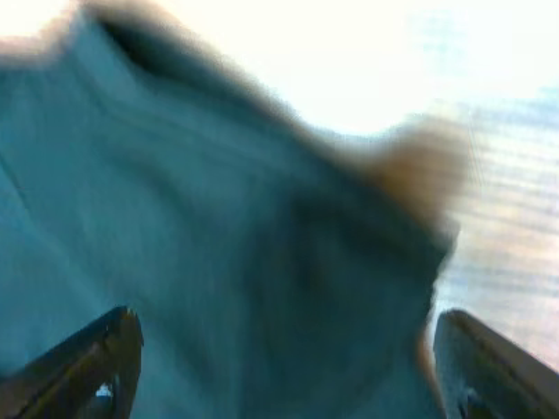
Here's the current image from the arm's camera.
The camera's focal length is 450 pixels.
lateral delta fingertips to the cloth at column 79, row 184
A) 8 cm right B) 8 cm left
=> B) 8 cm left
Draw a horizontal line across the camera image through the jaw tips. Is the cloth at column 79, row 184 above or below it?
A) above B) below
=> A) above
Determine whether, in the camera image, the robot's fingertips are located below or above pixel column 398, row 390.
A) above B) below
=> A) above
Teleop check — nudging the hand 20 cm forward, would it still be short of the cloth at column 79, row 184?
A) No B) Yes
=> A) No
